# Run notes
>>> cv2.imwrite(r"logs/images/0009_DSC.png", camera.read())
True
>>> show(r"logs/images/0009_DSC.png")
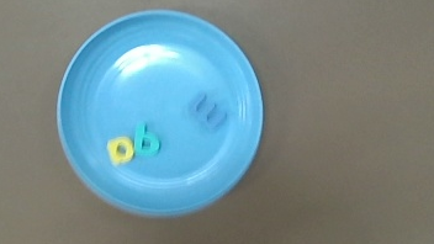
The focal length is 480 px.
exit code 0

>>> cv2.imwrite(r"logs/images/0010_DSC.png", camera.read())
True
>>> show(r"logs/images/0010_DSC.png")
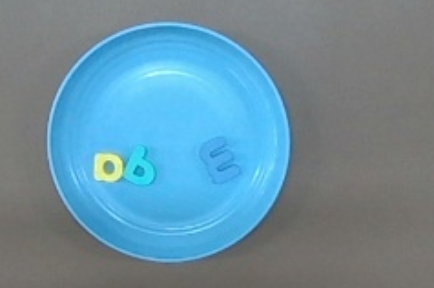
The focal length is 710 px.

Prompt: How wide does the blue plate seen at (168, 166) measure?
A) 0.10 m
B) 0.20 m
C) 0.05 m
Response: B)

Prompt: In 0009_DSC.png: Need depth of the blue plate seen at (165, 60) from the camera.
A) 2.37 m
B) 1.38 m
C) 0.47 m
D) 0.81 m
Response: C)

